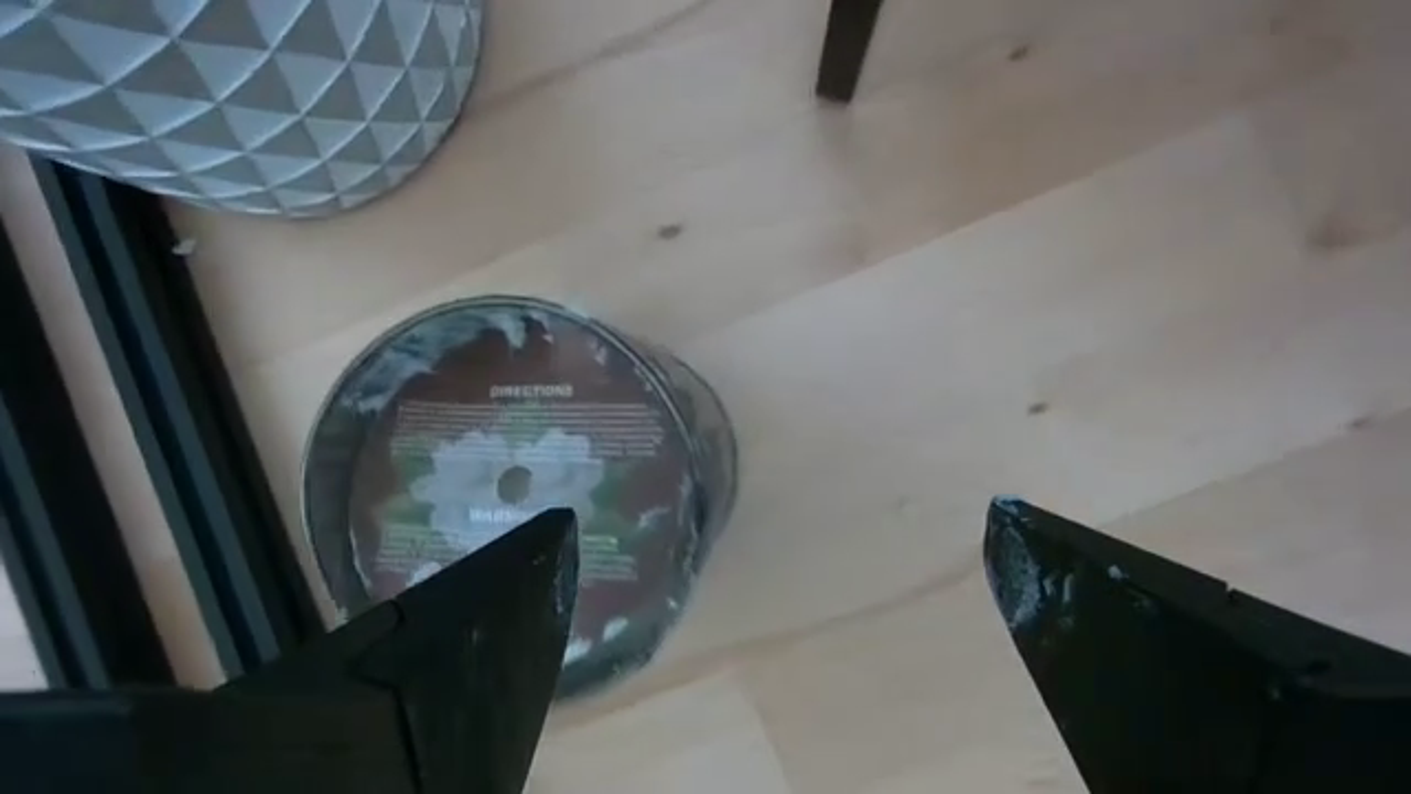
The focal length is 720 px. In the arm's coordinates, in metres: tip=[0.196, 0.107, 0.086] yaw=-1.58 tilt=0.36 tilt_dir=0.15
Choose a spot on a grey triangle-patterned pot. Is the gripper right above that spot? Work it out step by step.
Grey triangle-patterned pot: pixel (263, 100)
Spot straight below the gripper: (767, 471)
Error right in the image ~ -0.112 m
Error up in the image ~ 0.087 m
Image right, in the arm's axes = (cos(yaw), sin(yaw)) = (cos(-1.58), sin(-1.58)) = (-0.009, -1.000)
Image up, in the arm's axes = (-sin(yaw), cos(yaw)) = (1.000, -0.009)
Move = error right * image right + error up * image up = -0.112 * (-0.009, -1.000) + 0.087 * (1.000, -0.009) = (0.088, 0.111) m
Goal = tip + move = (0.196, 0.107) + (0.088, 0.111) = (0.284, 0.218) m
Length of the move = sqrt(0.088**2 + 0.111**2) = 0.142 m
Lined up (within 0.02 m)? 0.142 >= 0.02, so no
